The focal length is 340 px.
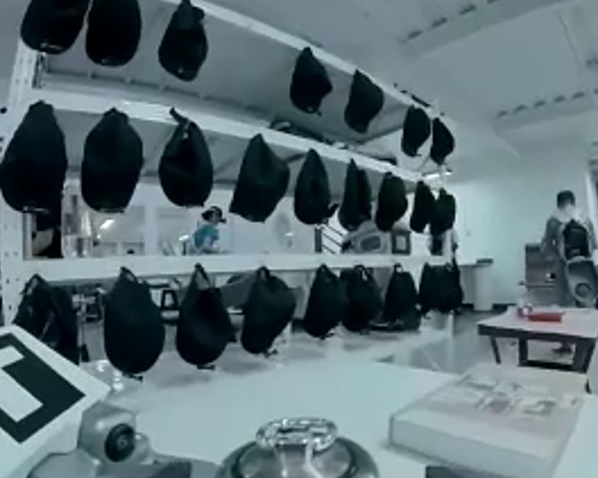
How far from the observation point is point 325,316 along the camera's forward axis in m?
1.13

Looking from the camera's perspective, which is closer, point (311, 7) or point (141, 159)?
point (141, 159)

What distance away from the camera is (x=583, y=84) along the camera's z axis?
3.02 metres

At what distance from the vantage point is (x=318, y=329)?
1.16 metres

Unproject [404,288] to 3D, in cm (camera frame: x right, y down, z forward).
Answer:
(45.9, 21.1, 144.0)

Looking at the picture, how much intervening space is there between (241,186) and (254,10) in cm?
196.9

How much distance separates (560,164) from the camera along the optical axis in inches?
166.10

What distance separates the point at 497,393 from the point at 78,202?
93.2 cm

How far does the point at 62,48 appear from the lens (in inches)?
29.83

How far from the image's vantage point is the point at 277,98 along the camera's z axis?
5.394 ft

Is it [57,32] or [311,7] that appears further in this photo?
[311,7]

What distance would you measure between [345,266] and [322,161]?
415mm

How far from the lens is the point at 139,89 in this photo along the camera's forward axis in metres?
1.43

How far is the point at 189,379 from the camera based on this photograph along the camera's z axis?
3.196 feet

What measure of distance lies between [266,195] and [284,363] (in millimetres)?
585

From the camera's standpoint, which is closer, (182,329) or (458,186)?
(182,329)

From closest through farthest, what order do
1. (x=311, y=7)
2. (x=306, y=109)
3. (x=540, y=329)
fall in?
1. (x=306, y=109)
2. (x=540, y=329)
3. (x=311, y=7)

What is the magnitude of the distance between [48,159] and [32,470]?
76.6 cm

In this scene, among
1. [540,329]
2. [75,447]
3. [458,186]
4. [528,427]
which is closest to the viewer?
[75,447]

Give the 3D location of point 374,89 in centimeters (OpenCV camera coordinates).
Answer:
(31.3, -63.5, 139.9)

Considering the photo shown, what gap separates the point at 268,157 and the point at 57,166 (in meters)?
0.57

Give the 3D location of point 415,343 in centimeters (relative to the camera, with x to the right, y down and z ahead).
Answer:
(56.7, 49.5, 154.7)

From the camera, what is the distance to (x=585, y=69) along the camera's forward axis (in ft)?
8.98
